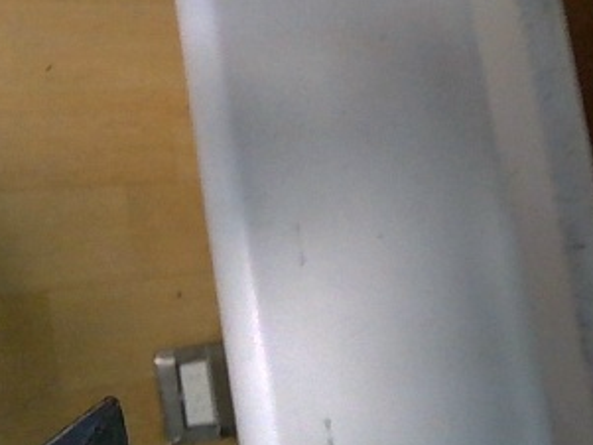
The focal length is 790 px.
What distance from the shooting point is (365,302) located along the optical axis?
0.26 metres

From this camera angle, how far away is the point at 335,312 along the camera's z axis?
0.26m

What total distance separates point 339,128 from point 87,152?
814mm

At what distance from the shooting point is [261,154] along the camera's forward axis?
0.27 m

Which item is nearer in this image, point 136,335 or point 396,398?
point 396,398

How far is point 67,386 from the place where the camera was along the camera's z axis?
0.97m

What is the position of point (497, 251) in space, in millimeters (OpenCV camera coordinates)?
(73, 10, 281)

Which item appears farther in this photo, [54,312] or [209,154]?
[54,312]

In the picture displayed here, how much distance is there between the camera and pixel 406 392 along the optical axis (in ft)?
0.86

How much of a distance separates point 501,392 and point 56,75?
0.90 m

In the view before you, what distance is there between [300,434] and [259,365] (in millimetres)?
26

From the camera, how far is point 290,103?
0.27 m

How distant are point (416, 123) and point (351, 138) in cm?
2.6

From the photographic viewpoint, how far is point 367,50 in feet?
0.93

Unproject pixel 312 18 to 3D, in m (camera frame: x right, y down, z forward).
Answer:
(0.006, -0.072, 0.281)

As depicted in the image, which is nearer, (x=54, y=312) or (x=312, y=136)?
(x=312, y=136)

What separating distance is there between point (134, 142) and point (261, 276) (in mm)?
832

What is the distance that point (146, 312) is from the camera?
1.01 meters

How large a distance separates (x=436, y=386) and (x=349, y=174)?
0.259 feet

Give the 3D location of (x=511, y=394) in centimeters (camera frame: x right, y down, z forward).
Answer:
(7.6, 6.1, 27.0)

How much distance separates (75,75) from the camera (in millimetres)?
1054
